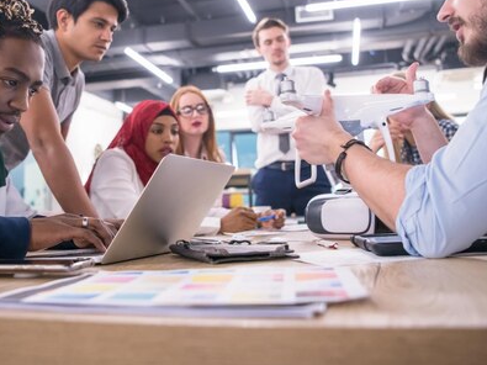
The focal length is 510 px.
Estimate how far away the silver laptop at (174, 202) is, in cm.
107.2
